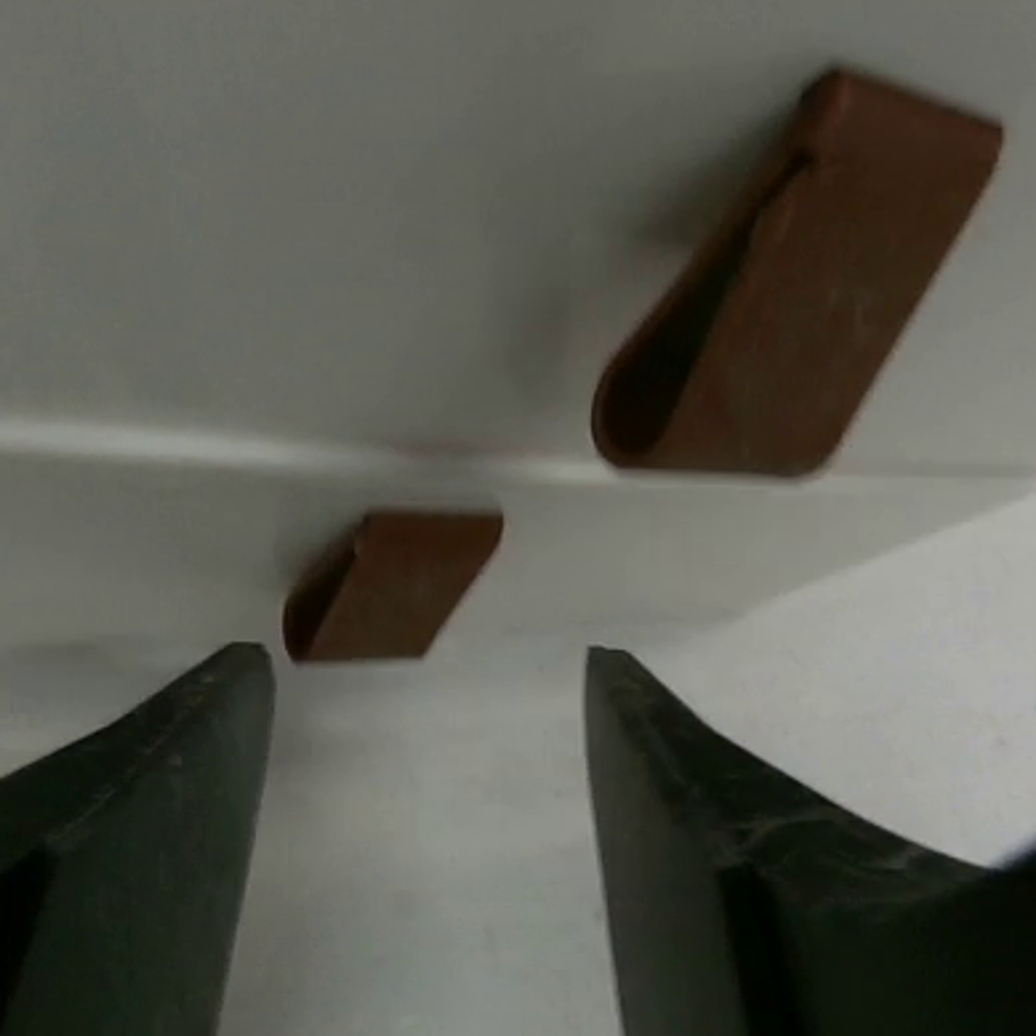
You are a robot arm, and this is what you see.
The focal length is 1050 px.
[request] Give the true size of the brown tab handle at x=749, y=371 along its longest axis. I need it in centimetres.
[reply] Around 3.3 cm long.
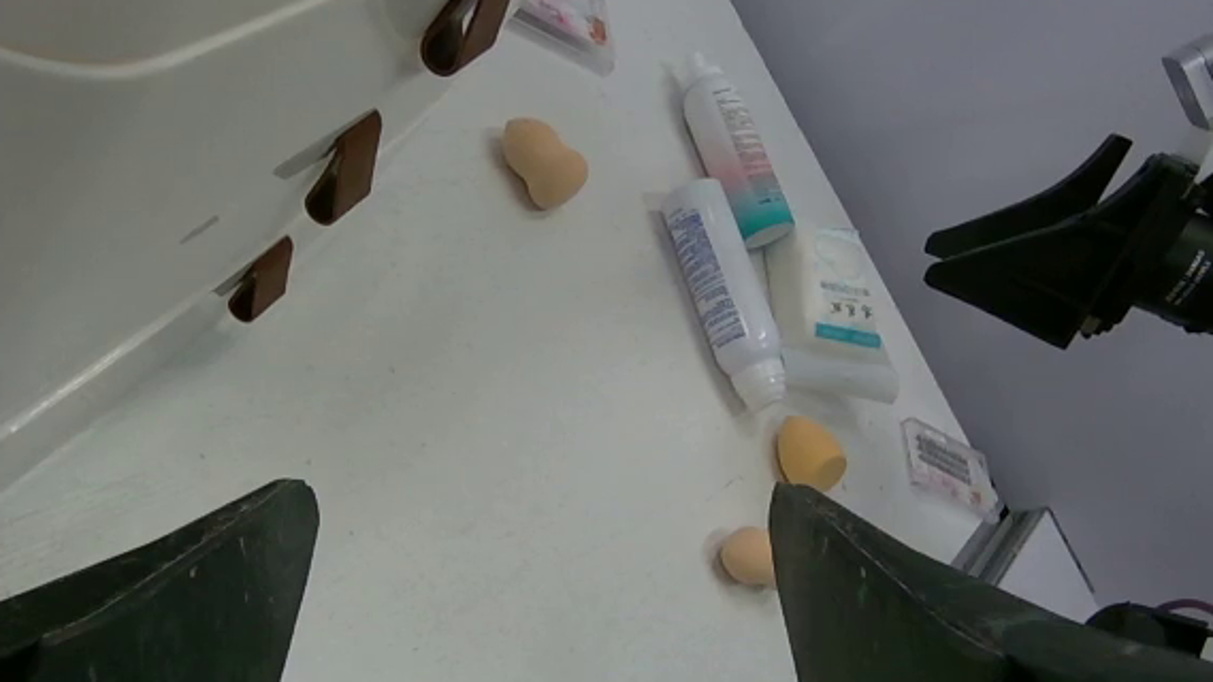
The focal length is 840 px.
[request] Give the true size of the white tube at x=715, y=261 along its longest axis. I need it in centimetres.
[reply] Around 15.5 cm long.
